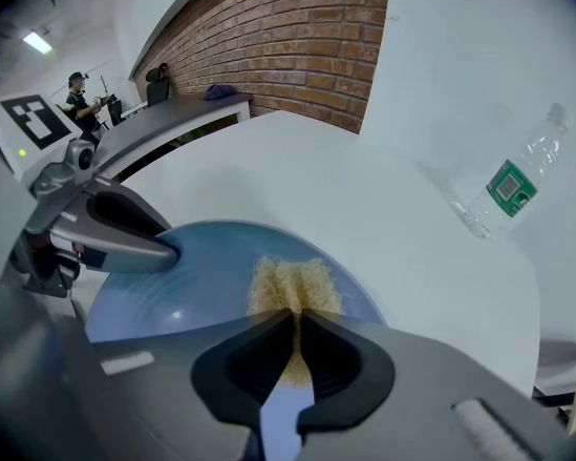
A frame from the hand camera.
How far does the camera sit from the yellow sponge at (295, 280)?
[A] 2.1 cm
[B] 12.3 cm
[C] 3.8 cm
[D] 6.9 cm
[B] 12.3 cm
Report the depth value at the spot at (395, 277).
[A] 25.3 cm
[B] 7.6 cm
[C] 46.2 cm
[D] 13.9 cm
[D] 13.9 cm
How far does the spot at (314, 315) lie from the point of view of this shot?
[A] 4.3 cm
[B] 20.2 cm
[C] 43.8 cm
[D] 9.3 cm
[D] 9.3 cm
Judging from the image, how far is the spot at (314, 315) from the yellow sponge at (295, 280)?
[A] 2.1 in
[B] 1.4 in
[B] 1.4 in
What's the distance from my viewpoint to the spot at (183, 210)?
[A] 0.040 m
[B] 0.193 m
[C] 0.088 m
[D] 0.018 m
[B] 0.193 m
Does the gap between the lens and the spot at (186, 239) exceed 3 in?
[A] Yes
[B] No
[A] Yes
